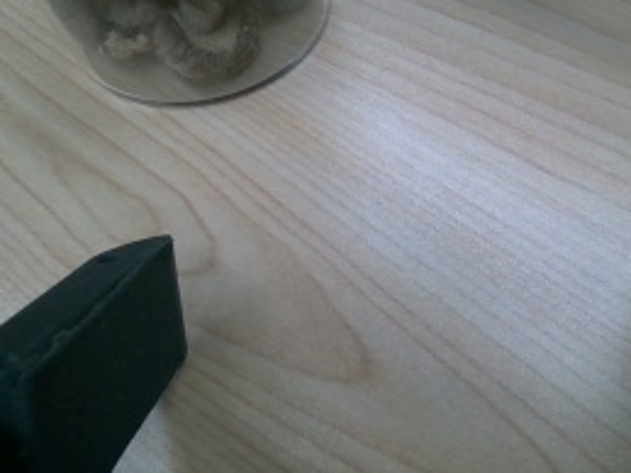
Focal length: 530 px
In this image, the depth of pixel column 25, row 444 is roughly 51 millimeters.
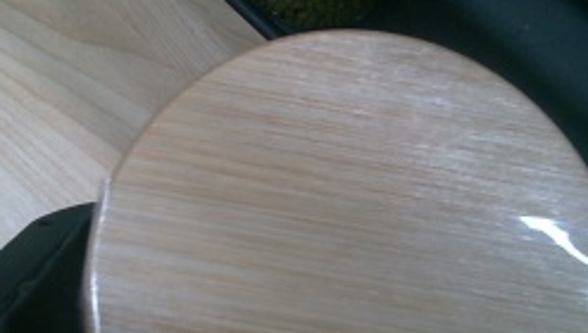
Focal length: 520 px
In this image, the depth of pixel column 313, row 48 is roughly 82 millimeters.
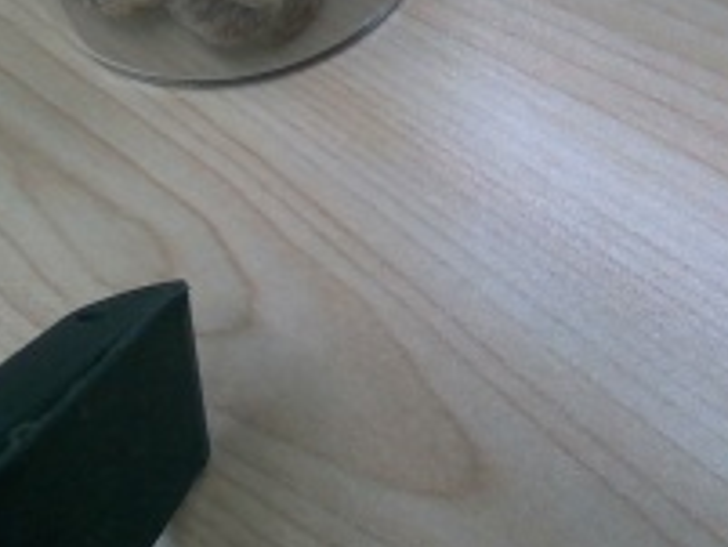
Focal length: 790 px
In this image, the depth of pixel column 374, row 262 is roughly 91 millimeters.
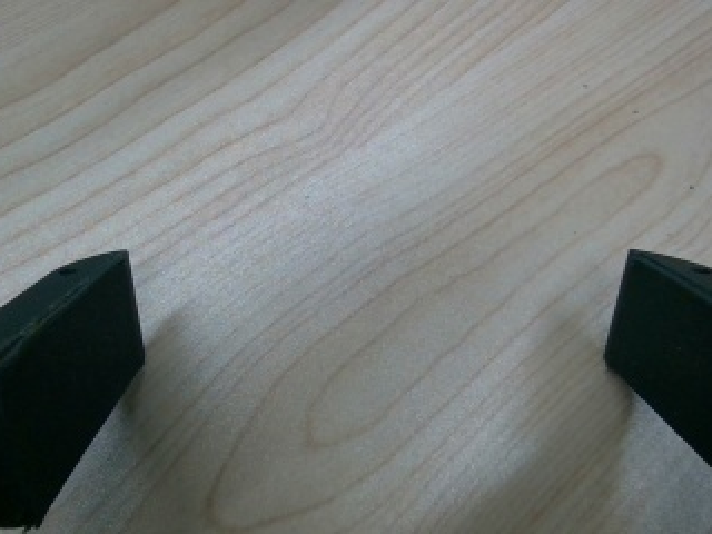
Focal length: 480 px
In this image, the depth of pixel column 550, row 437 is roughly 77 millimeters.
